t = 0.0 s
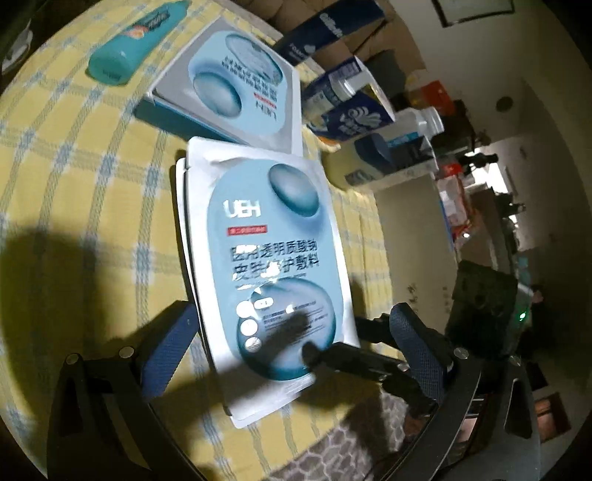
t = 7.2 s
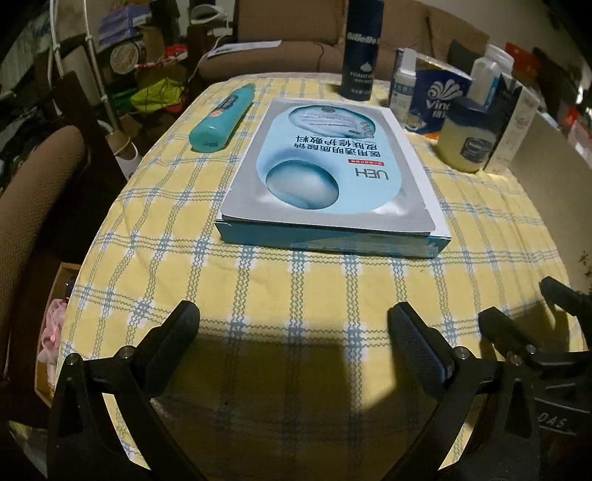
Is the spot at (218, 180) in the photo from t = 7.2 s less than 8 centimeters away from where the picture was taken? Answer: no
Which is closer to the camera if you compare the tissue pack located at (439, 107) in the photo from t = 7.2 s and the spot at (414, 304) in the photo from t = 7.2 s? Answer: spot at (414, 304) in the photo from t = 7.2 s
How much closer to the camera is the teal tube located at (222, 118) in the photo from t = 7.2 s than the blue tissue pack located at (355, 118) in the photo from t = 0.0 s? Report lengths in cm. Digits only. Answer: 5.3
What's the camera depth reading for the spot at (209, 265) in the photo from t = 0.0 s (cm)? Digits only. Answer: 11.0
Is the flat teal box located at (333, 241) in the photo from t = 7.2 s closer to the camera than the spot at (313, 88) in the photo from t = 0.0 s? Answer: yes
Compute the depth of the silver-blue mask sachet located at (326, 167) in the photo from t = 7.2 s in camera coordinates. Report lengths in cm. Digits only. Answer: 13.6
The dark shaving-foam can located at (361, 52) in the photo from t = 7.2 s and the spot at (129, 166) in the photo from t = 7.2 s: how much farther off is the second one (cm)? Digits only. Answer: 52.1
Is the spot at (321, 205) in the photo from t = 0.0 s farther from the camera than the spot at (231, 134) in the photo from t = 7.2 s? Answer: no
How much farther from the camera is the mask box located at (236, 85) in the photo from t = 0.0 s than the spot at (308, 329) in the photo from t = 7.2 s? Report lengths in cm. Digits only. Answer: 3.9
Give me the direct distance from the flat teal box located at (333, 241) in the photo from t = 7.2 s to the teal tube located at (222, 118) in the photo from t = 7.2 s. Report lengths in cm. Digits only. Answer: 16.1
